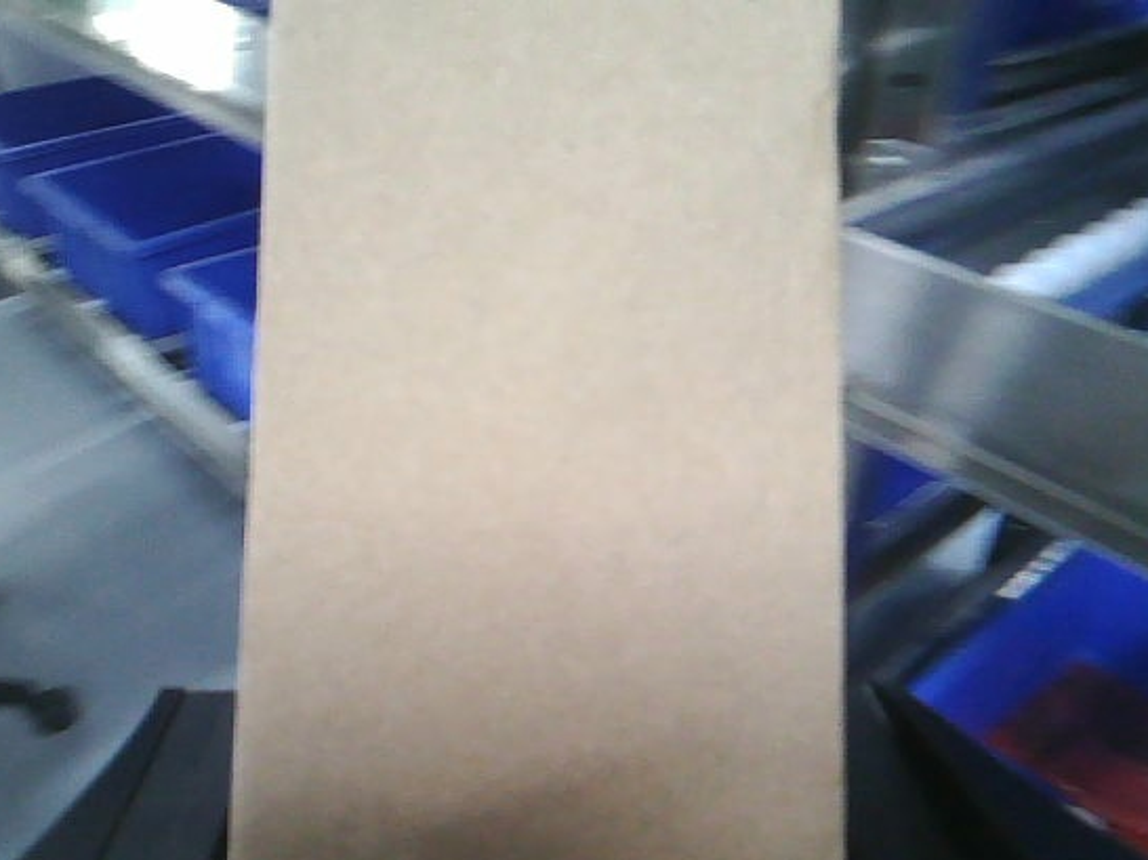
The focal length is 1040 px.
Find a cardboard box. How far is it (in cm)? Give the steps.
Pixel: (543, 526)
Edges: (249, 504), (839, 504)
Size in the image = 839 − 249 = 590 px
Physical size ≈ 4.8 cm
Distance from the camera = focal length × physical size / size in the image = 1040 × 4.8 / 590 = 8.5 cm
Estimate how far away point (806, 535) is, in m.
0.084
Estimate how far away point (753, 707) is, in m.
0.083
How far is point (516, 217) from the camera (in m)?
0.083
